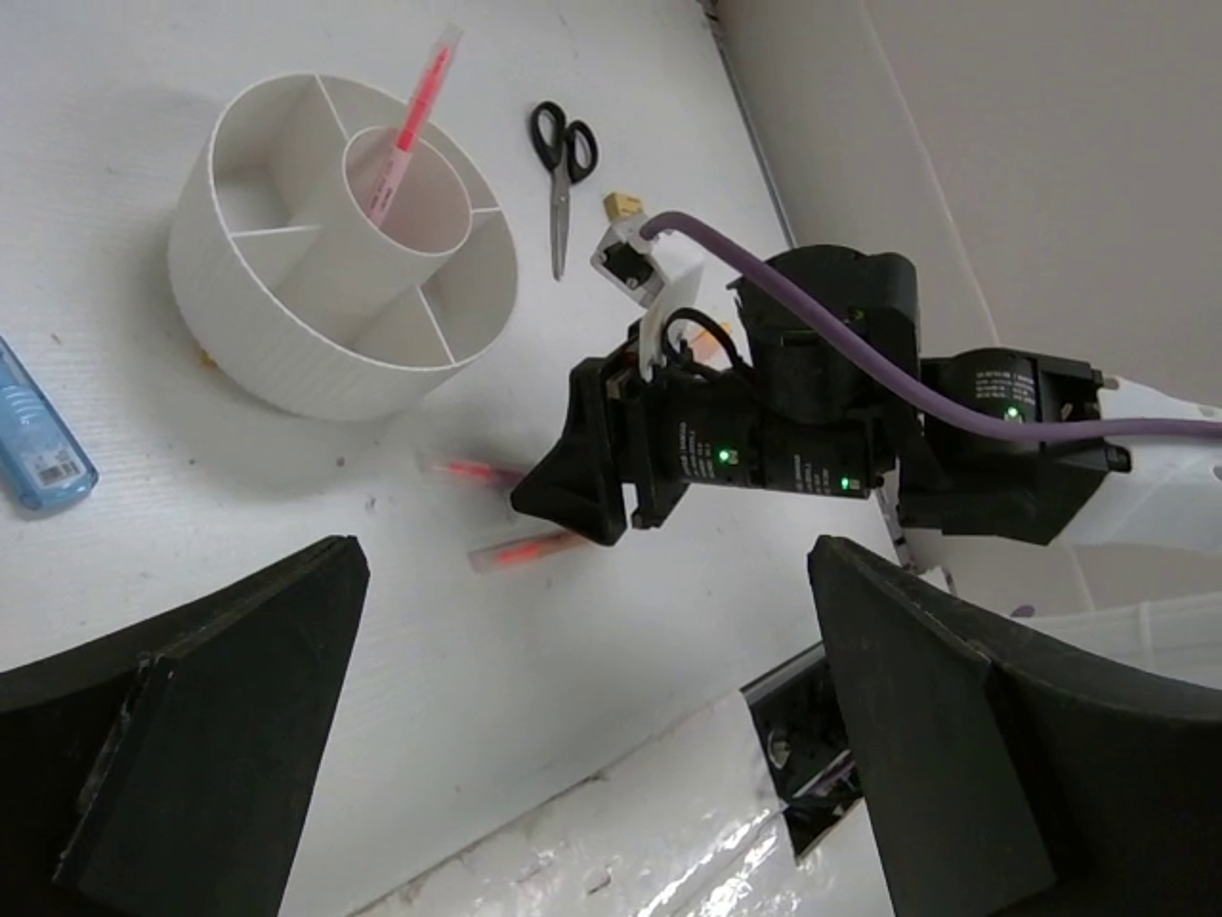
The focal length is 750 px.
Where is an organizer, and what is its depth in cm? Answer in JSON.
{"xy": [337, 316], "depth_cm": 35.0}
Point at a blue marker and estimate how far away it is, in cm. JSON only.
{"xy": [48, 469], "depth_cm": 28.9}
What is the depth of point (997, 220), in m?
0.737
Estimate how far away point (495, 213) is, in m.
0.385
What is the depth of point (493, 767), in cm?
39.4
